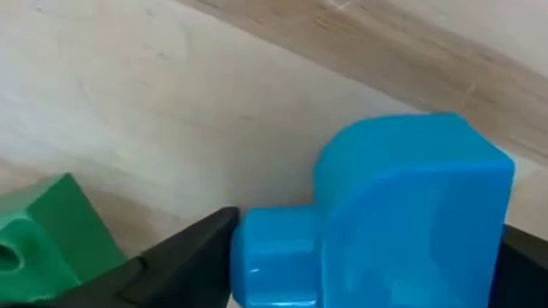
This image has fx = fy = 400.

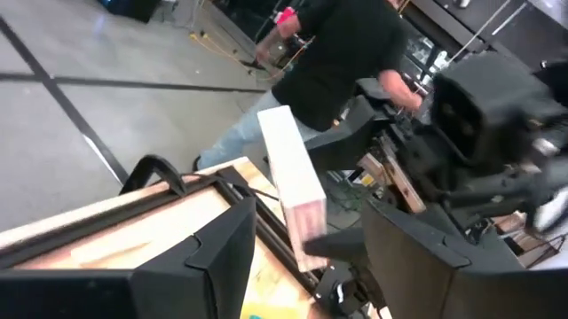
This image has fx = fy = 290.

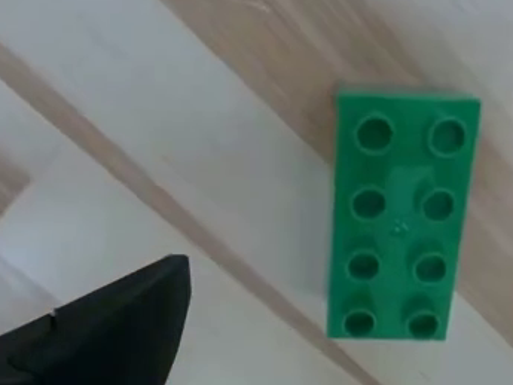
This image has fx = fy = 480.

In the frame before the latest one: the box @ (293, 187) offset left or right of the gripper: 0.7 cm left
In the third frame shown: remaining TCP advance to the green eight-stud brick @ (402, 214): 0.8 cm
